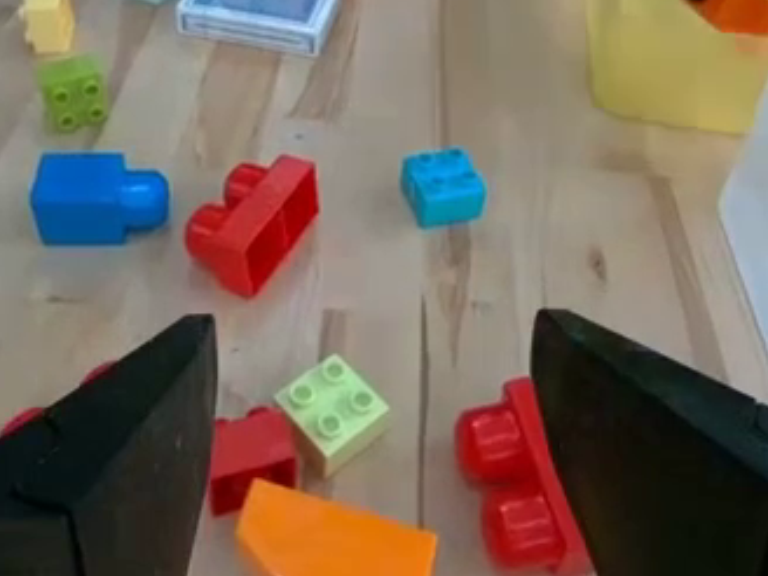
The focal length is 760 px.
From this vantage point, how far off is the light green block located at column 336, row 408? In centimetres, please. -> Around 28.4 cm
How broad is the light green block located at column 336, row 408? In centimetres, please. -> Around 3.1 cm
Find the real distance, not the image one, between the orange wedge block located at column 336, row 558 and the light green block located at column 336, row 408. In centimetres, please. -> Around 6.0 cm
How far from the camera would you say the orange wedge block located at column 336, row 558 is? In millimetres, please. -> Around 234 mm
